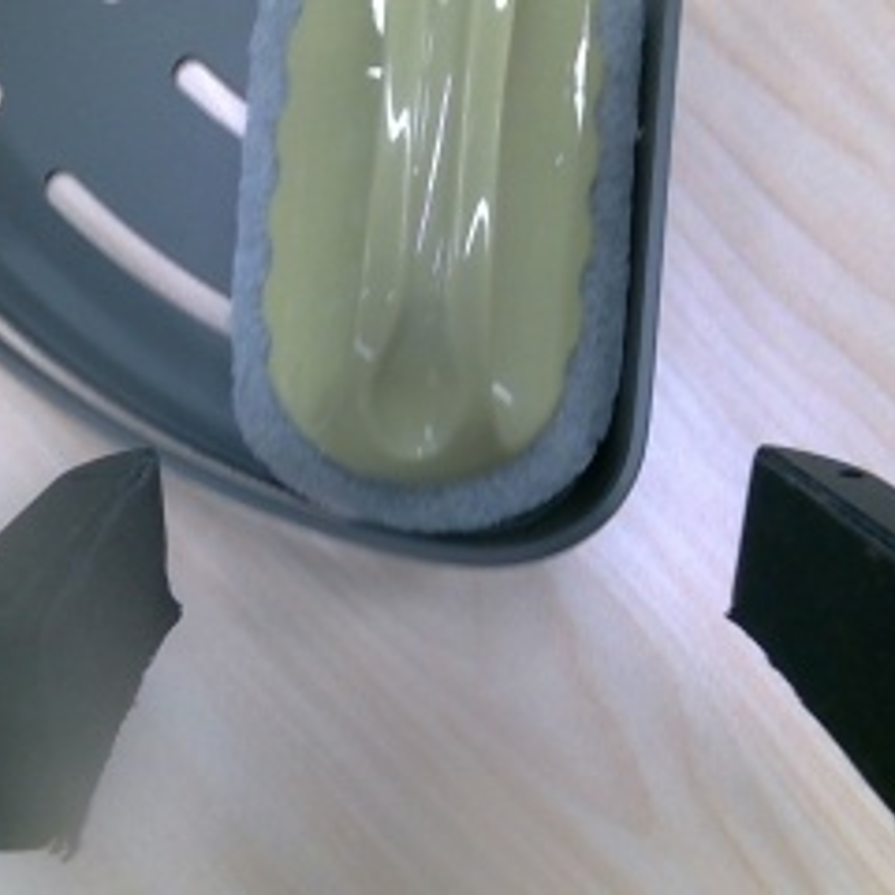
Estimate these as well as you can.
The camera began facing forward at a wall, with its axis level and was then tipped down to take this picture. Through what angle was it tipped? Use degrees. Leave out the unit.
87

